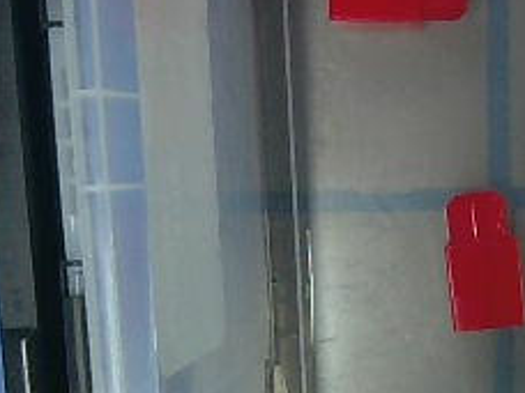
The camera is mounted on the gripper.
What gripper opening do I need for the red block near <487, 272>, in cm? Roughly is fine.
About 3 cm.

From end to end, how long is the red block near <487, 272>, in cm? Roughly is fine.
About 6 cm.

